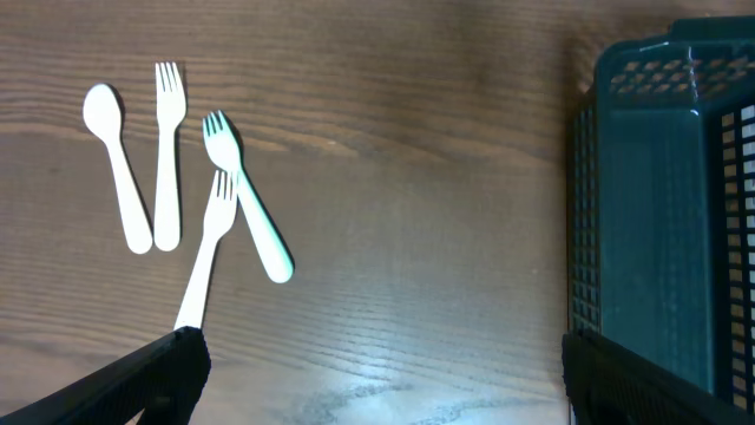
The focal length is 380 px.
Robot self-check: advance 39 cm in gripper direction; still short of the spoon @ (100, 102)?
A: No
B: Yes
A
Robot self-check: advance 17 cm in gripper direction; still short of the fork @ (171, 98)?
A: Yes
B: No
A
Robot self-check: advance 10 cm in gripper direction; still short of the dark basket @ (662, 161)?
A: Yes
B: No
A
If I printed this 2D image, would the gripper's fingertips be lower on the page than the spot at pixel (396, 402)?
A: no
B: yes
A
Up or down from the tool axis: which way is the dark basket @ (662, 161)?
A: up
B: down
B
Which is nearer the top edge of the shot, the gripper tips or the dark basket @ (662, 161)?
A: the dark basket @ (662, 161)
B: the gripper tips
A
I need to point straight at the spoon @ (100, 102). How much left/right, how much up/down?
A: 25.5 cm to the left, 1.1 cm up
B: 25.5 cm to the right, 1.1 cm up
A
